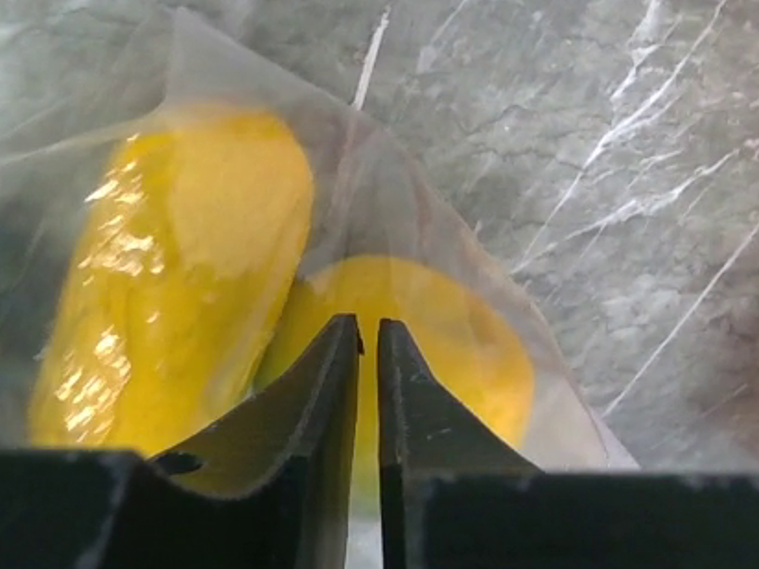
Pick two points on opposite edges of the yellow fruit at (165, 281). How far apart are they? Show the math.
True size ≈ 4.4 cm
Edge pixels: (73, 254), (278, 315)
Size in pixels = √((278 - 73)² + (315 - 254)²) = 214 px
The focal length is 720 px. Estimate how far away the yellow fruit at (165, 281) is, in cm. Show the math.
Depth = focal length · true size / size in pixels = 720 · 4.4 / 214 = 14.8 cm
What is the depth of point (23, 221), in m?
0.168
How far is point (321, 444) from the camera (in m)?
0.083
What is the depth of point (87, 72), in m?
0.161
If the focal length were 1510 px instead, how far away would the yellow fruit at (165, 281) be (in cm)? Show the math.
Depth = focal length · true size / size in pixels = 1510 · 4.4 / 214 = 31.0 cm
